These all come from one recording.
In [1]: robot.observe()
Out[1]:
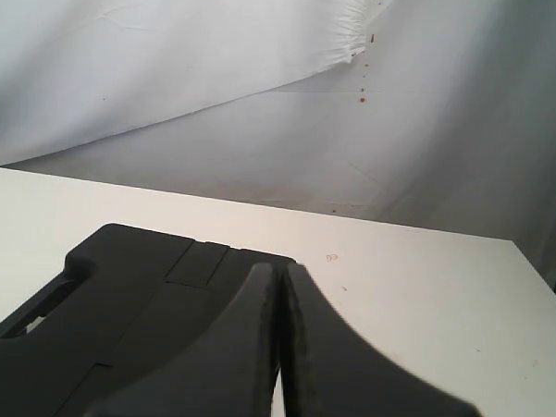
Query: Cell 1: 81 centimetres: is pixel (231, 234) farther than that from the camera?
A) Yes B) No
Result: B) No
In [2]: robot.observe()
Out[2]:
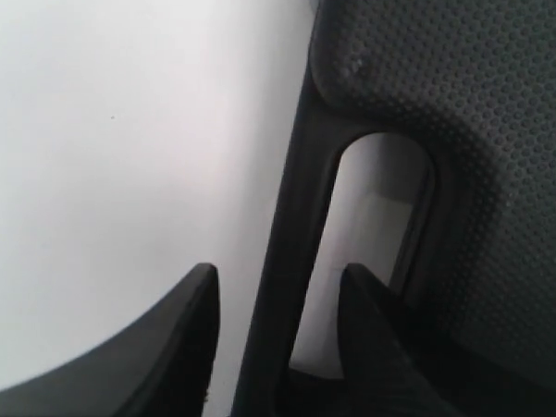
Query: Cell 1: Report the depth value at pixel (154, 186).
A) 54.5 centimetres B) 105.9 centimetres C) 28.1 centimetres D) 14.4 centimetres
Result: B) 105.9 centimetres
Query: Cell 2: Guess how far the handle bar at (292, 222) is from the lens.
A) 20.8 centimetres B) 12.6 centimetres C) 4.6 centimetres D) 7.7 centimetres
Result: B) 12.6 centimetres
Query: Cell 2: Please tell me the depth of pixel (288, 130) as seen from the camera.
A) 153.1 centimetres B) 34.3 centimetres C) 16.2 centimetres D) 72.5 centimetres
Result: C) 16.2 centimetres
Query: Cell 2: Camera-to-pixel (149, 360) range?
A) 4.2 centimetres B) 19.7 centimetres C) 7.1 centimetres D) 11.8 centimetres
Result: C) 7.1 centimetres
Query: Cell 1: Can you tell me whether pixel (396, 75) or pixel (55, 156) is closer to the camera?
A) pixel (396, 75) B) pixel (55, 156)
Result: A) pixel (396, 75)
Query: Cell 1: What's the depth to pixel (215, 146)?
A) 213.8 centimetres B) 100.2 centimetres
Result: B) 100.2 centimetres
